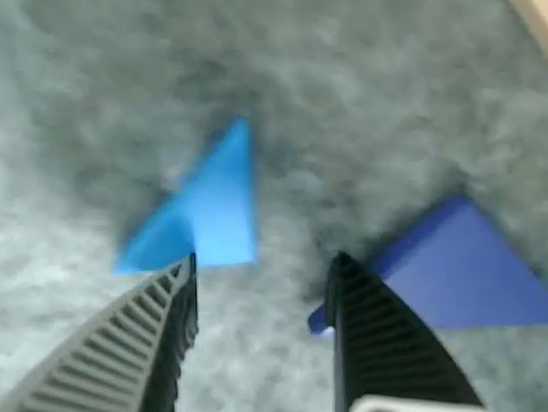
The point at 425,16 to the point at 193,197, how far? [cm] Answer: Roughly 6.5 centimeters.
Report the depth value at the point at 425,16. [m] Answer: 0.108 meters from the camera.
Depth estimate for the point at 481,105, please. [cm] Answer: 12.0 centimeters, roughly.
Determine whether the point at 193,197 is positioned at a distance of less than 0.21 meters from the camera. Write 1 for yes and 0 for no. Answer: 1
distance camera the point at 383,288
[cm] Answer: I'd say 11.2 centimeters.
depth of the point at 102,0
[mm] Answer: I'd estimate 102 millimeters.
